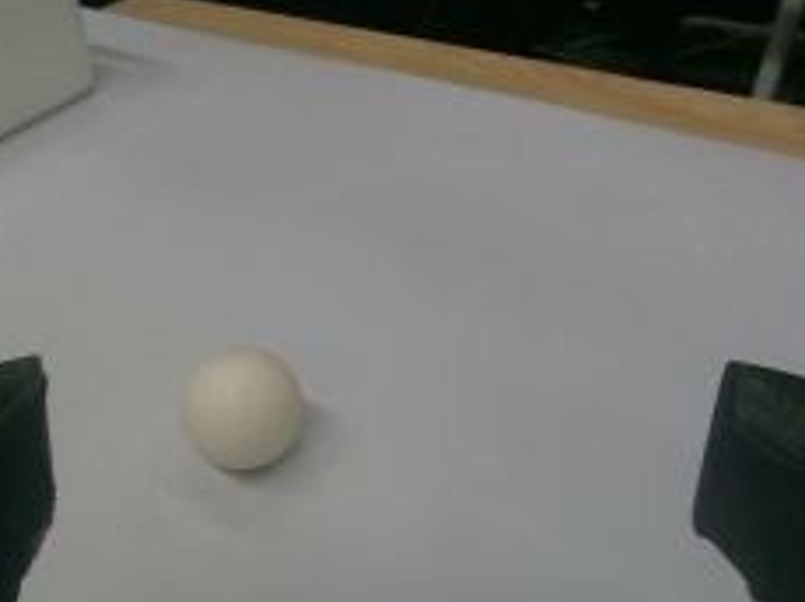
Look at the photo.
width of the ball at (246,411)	40 mm.
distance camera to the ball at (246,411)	232 mm.
